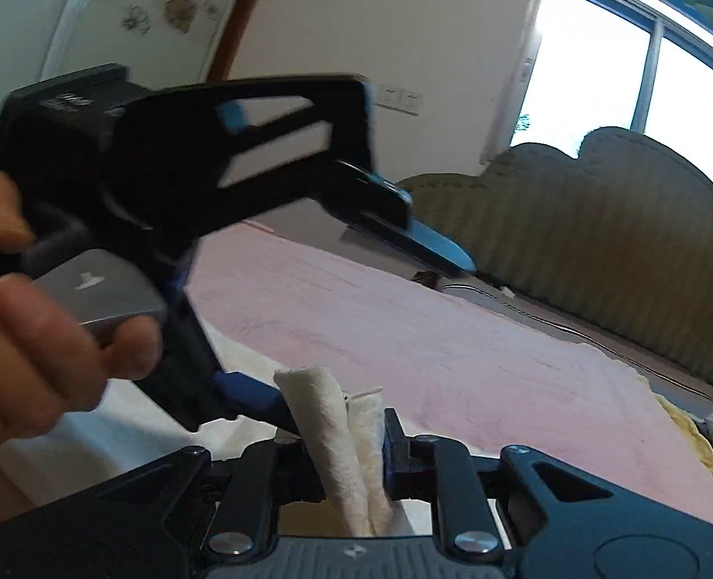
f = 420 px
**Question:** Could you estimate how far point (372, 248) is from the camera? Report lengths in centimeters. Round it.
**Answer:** Approx. 159 centimeters.

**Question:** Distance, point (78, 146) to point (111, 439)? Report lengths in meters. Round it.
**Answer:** Approx. 0.16 meters.

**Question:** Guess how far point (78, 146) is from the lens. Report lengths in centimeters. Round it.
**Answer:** Approx. 11 centimeters.

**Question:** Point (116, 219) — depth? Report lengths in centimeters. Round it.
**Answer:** Approx. 13 centimeters.

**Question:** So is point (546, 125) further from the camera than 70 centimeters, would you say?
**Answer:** Yes.

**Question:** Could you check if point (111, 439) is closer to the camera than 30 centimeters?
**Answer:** Yes.

